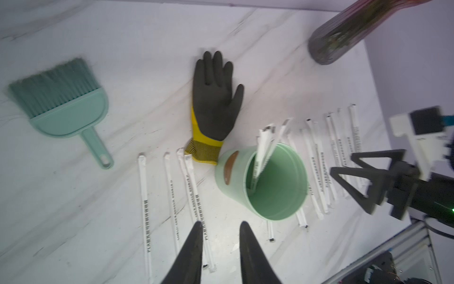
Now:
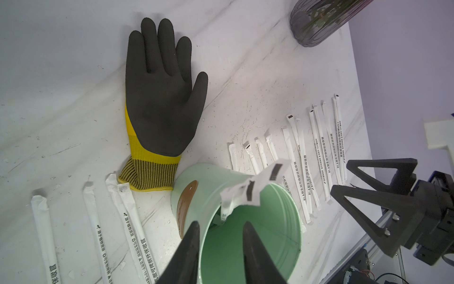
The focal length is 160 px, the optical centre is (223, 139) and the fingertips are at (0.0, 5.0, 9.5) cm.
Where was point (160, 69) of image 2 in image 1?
[213, 82]
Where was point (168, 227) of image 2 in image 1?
[212, 192]
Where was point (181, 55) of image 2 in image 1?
[226, 73]
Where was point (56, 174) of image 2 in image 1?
[151, 144]
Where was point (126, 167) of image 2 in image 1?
[189, 145]
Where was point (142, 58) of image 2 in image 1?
[202, 76]
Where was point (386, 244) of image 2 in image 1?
[366, 205]
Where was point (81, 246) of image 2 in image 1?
[161, 192]
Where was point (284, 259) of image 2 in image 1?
[295, 203]
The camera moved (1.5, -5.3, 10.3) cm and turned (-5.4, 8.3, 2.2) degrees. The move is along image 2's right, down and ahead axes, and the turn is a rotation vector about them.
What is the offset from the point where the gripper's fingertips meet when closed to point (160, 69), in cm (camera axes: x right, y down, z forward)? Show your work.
In image 1: (213, 82)
Lens distortion: small
Corrected for the turn = (213, 82) rotated by (5.4, -8.3, -2.2) degrees = (186, 64)
Disparity in x = 186 − 160 = 26 px
Pixels from centre = 186 − 223 = -37 px
Depth = (focal length × move right − pixels from centre × move ahead) ÷ disparity = (160 × 1.5 − (-37) × 10.3) ÷ 26 = (240 − (-381.1)) ÷ 26 = 621.1 ÷ 26 = 23.9 cm
Right of the camera ≈ -9.4 cm
Down from the camera ≈ -9.9 cm
From the fingertips = (right, down, depth) − fingertips = (-9.4, -9.9, 23.9) − (0.0, 5.0, 9.5) = (-9.4, -14.9, 14.4) cm
Between the fingers? no
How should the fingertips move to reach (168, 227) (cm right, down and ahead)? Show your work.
In image 1: (212, 192)
Lens distortion: small
Corrected for the turn = (212, 192) rotated by (5.4, -8.3, -2.2) degrees = (191, 177)
Disparity in y = 177 − 227 = -50 px
Pixels from centre = 177 − 139 = 38 px
Depth = (focal length × move down − pixels from centre × move ahead) ÷ disparity = (160 × (-5.3) − 38 × 10.3) ÷ (-50) = (-848 − 391.4) ÷ (-50) = -1239.4 ÷ (-50) = 24.8 cm
Right of the camera ≈ -8.5 cm
Down from the camera ≈ 12.8 cm
From the fingertips = (right, down, depth) − fingertips = (-8.5, 12.8, 24.8) − (0.0, 5.0, 9.5) = (-8.5, 7.8, 15.3) cm
Between the fingers? no
